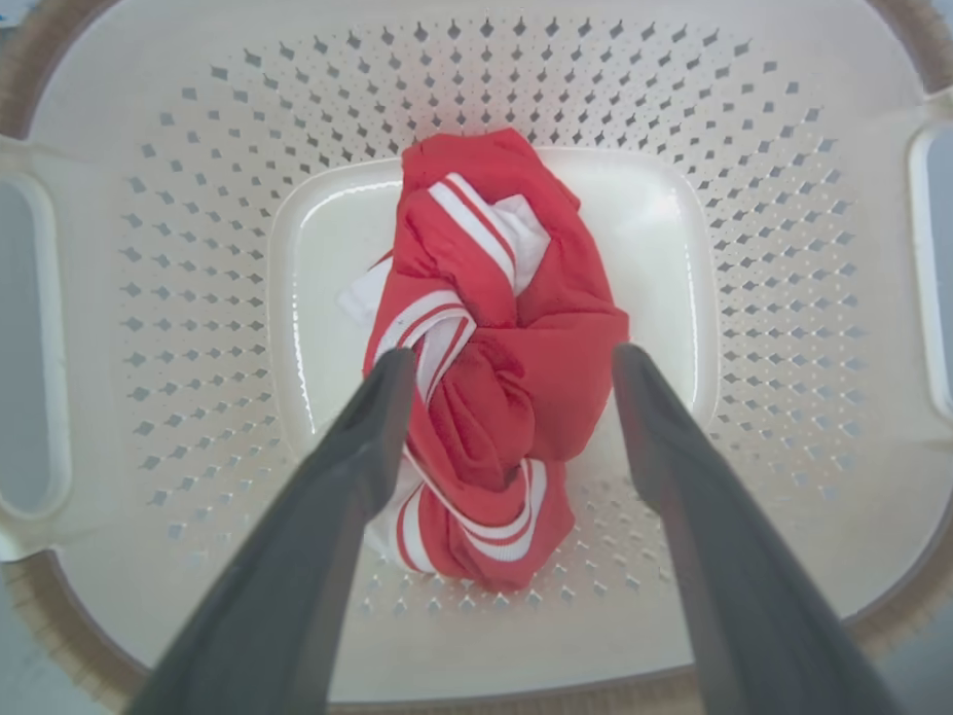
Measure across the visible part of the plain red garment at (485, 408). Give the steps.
True size ≈ 21.2 cm
Endpoints: (454, 575), (533, 151)
Size in pixels = √((533 − 454)² + (575 − 151)²) = 431 px
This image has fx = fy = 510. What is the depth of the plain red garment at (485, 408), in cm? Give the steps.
Depth = focal length × true size ÷ size in pixels = 510 × 21.2 ÷ 431 = 25.1 cm
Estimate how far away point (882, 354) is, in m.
0.202
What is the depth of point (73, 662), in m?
0.128
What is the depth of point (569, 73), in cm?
22.5
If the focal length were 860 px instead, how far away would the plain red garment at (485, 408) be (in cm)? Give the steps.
Depth = focal length × true size ÷ size in pixels = 860 × 21.2 ÷ 431 = 42.3 cm
